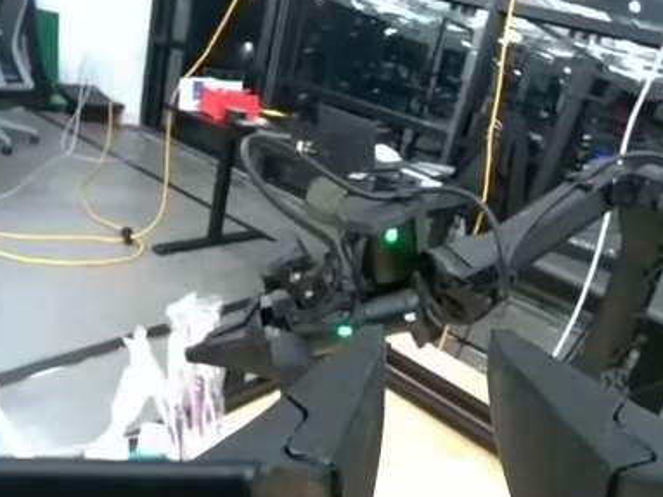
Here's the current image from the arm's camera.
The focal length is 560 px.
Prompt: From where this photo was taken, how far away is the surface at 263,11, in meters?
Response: 4.435m from the camera.

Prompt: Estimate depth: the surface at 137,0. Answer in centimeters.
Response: Depth: 500.9cm.

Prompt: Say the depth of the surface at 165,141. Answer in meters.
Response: Roughly 5.180m.

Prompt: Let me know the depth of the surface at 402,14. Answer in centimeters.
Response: Looks like 383.3cm.

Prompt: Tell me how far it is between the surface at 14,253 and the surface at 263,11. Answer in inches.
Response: 106.1in

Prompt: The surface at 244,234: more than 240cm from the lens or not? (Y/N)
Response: Y

